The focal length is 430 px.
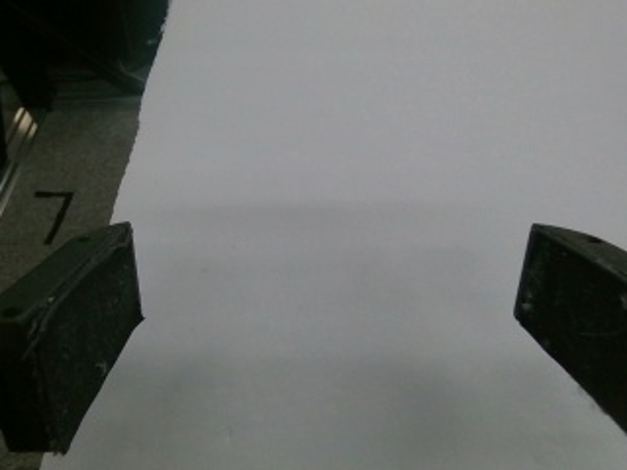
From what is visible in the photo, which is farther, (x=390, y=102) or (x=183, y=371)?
(x=390, y=102)

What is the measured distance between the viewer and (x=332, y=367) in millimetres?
133

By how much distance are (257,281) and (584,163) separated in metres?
0.149

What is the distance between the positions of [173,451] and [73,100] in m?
1.231

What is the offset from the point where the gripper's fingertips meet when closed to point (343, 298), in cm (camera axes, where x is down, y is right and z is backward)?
(1.4, 0.9, -3.3)

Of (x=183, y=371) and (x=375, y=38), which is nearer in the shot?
(x=183, y=371)

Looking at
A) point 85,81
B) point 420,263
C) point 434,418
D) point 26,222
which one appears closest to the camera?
point 434,418

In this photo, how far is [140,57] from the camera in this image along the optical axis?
1054 millimetres

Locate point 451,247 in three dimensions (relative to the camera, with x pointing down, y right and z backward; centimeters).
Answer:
(0.5, 5.1, -16.1)

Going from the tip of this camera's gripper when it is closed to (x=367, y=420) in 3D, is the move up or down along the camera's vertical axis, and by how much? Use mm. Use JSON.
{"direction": "down", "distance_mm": 46}

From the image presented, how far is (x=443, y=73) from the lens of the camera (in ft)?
0.748

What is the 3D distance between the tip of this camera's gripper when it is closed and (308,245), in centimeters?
4.6

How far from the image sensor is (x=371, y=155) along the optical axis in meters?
0.189

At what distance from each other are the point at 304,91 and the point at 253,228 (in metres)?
0.090

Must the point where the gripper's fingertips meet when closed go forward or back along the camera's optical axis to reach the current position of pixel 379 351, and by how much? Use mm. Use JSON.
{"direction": "forward", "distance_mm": 23}

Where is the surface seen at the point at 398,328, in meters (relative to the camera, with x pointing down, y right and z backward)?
(0.030, 0.028, -0.141)

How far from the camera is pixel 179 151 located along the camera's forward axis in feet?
0.616

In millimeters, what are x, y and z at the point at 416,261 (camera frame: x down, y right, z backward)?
(10, 37, -157)

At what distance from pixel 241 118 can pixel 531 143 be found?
0.435ft

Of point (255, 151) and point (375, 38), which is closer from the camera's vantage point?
point (255, 151)

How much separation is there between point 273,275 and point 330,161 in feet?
0.203

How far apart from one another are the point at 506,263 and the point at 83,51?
1.018m

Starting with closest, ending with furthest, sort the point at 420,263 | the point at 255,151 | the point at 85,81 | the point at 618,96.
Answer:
the point at 420,263 < the point at 255,151 < the point at 618,96 < the point at 85,81

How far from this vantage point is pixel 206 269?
0.499 ft

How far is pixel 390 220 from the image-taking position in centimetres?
16.8

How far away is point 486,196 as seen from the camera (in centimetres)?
17.7

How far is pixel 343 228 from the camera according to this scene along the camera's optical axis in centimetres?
16.5
